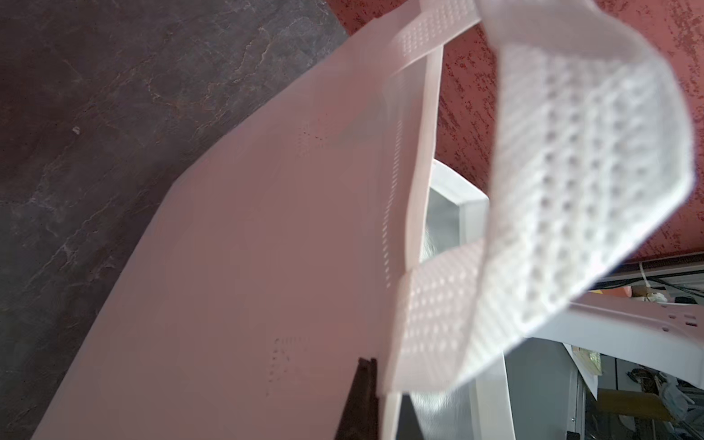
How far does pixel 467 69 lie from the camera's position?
0.56 meters

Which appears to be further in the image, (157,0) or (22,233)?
(157,0)

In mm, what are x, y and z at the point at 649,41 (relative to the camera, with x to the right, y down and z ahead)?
(436, -245, 393)

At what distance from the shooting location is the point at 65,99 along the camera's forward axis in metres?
0.31

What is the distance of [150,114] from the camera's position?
1.140 ft

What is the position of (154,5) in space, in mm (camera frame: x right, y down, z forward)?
(-238, -245, 378)

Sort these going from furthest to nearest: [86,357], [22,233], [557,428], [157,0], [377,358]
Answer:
[557,428] → [157,0] → [22,233] → [86,357] → [377,358]

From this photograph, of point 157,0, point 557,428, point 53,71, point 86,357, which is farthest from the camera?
point 557,428

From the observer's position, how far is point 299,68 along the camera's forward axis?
48.6 cm

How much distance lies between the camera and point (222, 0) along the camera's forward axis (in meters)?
0.43

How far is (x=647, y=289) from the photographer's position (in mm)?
581

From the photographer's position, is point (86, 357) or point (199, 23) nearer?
point (86, 357)

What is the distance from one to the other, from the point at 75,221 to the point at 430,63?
333 mm

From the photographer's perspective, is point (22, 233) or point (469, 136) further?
point (469, 136)

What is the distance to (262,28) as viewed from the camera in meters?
0.46

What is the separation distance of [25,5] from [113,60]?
0.07m

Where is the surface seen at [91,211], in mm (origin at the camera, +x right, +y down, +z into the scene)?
(-237, -9, 301)

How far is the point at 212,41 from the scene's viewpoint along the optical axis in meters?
0.41

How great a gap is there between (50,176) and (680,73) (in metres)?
0.77

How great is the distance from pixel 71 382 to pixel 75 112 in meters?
0.23

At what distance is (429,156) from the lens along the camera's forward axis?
0.10 metres

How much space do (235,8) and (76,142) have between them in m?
0.27

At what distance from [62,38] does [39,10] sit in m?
0.03
